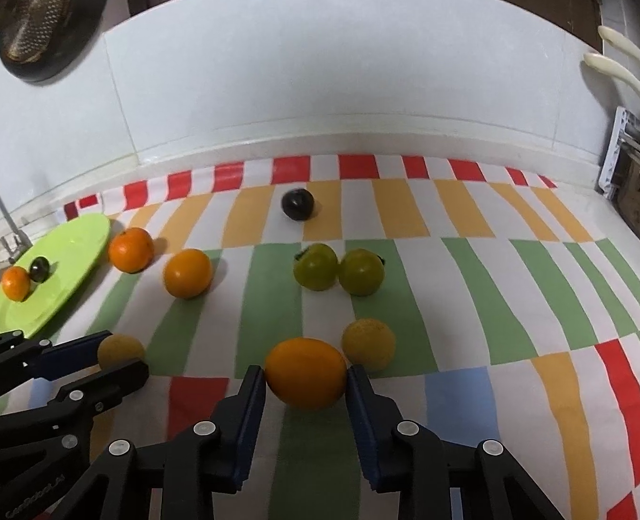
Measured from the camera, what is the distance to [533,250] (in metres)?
0.207

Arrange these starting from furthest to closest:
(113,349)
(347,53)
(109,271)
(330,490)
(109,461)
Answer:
(347,53) → (109,271) → (113,349) → (330,490) → (109,461)

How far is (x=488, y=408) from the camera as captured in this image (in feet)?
0.378

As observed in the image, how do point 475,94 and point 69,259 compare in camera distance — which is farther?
point 475,94

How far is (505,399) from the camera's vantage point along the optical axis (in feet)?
0.384

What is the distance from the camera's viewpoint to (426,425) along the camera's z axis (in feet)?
0.374

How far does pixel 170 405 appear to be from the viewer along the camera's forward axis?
4.98 inches

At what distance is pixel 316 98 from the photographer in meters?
0.298

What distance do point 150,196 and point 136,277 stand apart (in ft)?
0.531

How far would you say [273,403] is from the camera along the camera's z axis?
0.129m

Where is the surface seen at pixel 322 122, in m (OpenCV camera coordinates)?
(0.004, -0.160, 0.314)

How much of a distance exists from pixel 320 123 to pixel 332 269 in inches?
8.48

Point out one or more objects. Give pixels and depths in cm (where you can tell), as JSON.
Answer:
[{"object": "yellow fruit", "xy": [368, 343], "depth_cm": 13.0}, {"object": "strainer", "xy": [40, 21]}]

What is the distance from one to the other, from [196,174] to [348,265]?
249 millimetres

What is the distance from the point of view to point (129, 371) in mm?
117

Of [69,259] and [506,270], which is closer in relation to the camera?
[506,270]

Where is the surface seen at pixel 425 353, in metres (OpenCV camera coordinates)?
(0.058, 0.049, 0.145)

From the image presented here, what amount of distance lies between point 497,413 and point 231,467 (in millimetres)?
128
